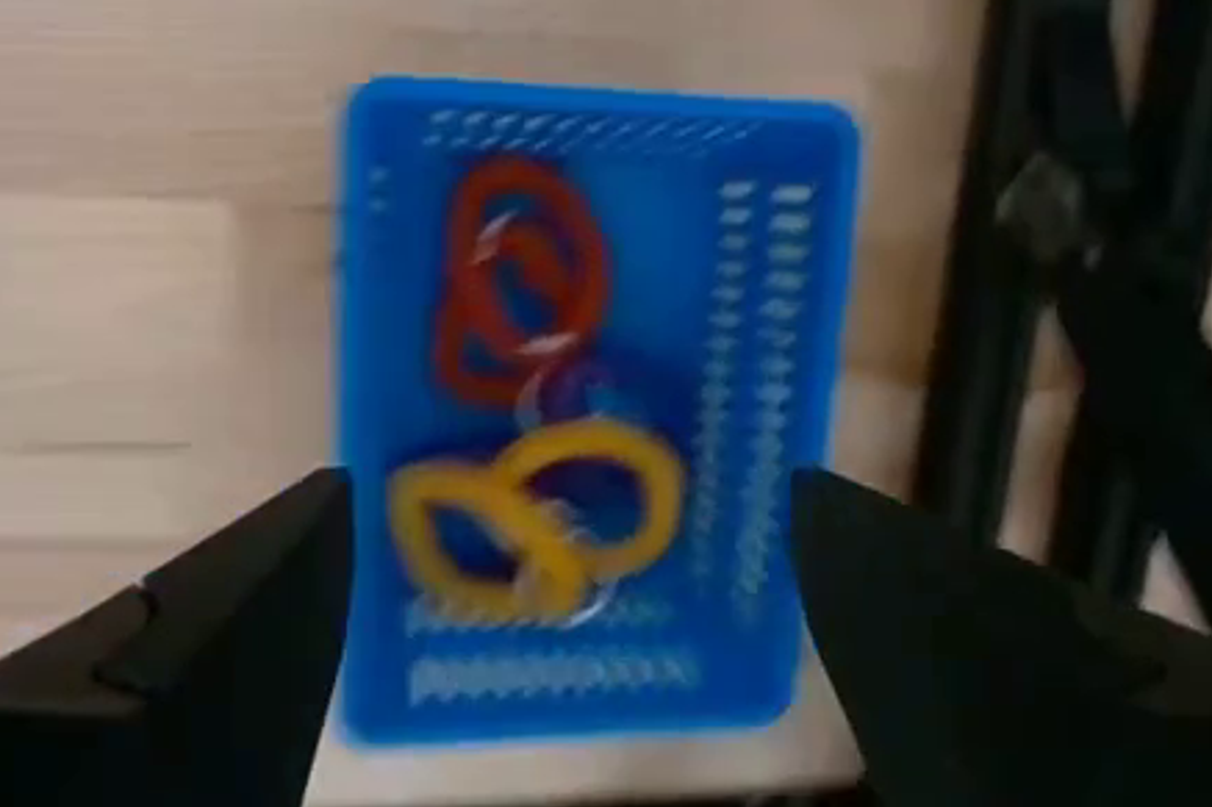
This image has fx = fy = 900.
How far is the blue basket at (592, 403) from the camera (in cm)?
22.4
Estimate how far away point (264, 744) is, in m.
0.076
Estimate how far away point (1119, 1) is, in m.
0.267
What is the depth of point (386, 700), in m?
0.229
